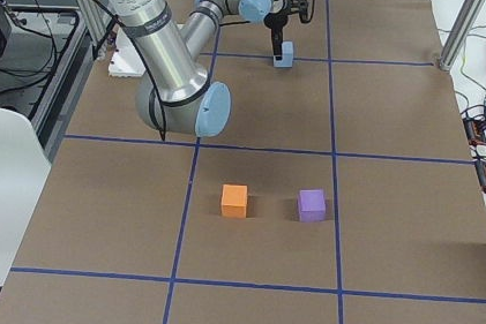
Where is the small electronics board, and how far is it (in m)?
(485, 159), 1.300 m
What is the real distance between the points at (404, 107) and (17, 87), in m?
2.066
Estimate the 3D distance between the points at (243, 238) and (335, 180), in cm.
30.7
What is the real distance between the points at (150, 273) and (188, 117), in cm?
41.3
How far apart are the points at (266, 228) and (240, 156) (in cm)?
24.1
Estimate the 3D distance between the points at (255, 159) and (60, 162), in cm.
55.5
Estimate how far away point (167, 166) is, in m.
1.204
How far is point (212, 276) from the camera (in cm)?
102.4
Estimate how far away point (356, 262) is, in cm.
104.6
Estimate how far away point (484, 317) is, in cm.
96.9
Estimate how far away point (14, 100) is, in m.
2.312
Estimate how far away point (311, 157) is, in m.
1.227
